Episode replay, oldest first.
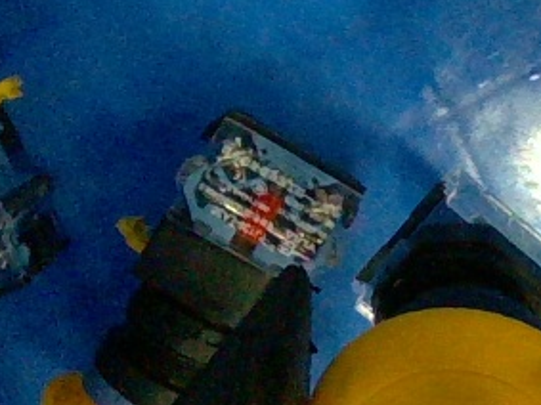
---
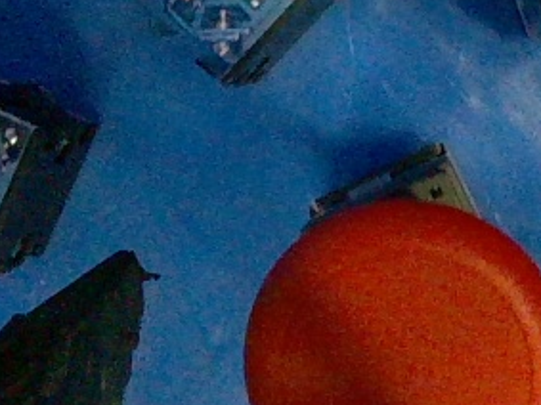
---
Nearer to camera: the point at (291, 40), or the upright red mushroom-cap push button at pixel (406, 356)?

The upright red mushroom-cap push button at pixel (406, 356), I think.

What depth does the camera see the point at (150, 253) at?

Roughly 17cm from the viewpoint.

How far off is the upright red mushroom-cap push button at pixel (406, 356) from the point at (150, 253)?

Somewhere around 10cm.

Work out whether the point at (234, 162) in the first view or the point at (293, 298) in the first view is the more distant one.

The point at (234, 162) in the first view is deeper.

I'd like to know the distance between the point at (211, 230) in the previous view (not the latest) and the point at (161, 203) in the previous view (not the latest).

Roughly 3cm.

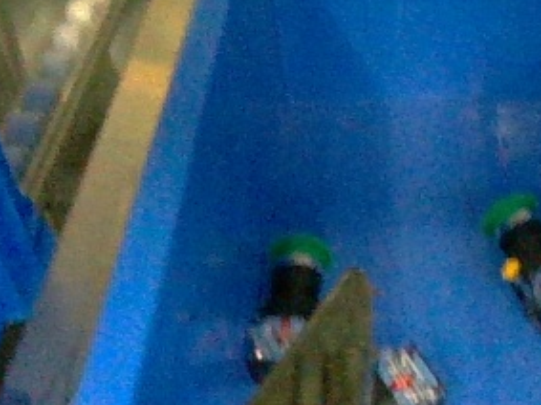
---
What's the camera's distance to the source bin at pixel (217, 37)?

Somewhere near 37cm.

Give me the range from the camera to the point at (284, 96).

Approximately 56cm.

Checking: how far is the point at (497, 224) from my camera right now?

It's roughly 47cm from the lens.

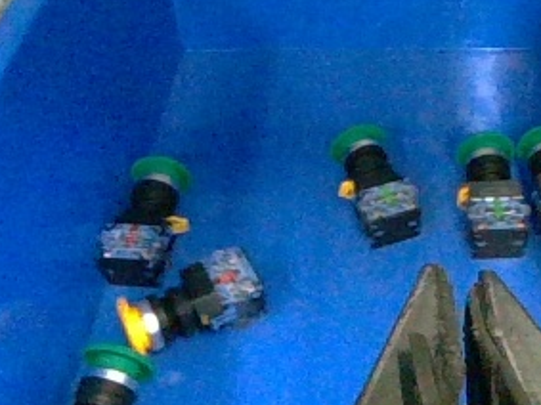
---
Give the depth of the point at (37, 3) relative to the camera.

It's roughly 40cm from the lens.

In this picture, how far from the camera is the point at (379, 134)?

I'd say 54cm.

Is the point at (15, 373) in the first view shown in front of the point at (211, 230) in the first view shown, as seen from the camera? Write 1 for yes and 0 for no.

0

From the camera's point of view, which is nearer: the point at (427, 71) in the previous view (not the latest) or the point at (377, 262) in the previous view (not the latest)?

The point at (377, 262) in the previous view (not the latest) is in front.

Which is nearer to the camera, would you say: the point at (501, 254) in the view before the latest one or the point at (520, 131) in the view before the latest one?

The point at (501, 254) in the view before the latest one is nearer.

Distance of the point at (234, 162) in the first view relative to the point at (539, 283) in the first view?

approx 6cm

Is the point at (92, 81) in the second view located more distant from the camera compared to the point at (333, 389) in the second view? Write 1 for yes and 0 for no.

1

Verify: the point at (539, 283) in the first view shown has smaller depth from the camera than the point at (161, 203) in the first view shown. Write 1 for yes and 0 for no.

1

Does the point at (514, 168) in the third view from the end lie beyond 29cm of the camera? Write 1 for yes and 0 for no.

0

